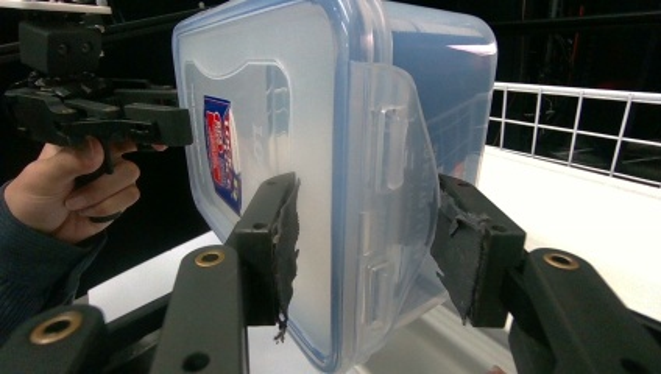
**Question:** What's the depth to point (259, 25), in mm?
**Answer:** 121

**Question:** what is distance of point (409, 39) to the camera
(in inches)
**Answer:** 3.5

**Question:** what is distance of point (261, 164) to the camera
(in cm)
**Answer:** 15.9

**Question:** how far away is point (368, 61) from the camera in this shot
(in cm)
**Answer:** 7.8

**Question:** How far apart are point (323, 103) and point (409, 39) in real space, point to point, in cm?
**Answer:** 2.9

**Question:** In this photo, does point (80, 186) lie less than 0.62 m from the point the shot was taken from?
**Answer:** yep

